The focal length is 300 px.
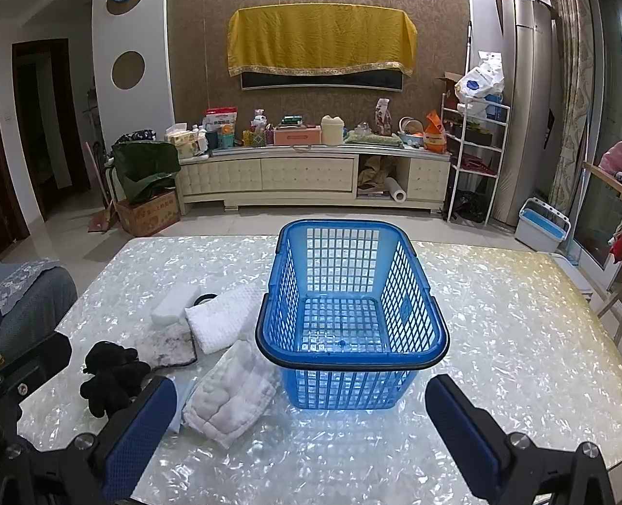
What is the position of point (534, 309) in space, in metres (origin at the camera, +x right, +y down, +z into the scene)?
(0.445, 0.096, 0.459)

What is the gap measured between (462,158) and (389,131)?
494 mm

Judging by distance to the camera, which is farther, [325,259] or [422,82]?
[422,82]

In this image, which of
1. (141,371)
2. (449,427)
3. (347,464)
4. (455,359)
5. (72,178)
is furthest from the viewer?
(72,178)

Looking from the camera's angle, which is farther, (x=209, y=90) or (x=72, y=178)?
(x=72, y=178)

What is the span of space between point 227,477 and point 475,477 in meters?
0.29

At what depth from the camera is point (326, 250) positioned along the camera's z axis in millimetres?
463

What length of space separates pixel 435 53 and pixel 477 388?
201.9 centimetres

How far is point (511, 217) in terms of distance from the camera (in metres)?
1.67

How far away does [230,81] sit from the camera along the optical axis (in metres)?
1.71

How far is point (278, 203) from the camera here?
1.81 meters

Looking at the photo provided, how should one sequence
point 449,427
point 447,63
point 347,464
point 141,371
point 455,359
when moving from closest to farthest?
point 449,427 < point 347,464 < point 141,371 < point 455,359 < point 447,63

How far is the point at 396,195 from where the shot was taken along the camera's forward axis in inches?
69.45

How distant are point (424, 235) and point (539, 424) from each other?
1413 mm

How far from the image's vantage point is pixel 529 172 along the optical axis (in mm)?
1523

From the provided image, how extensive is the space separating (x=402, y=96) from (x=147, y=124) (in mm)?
1782

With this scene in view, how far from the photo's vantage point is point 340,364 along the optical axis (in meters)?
0.23

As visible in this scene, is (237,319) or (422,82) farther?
(422,82)

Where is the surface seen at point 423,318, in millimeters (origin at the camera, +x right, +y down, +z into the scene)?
(122, 69, 300)

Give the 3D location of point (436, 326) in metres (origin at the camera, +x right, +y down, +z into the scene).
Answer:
(0.122, 0.069, 0.262)

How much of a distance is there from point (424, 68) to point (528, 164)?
35.78 inches

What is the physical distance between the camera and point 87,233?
1.78 meters

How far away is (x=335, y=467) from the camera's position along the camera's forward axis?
254mm
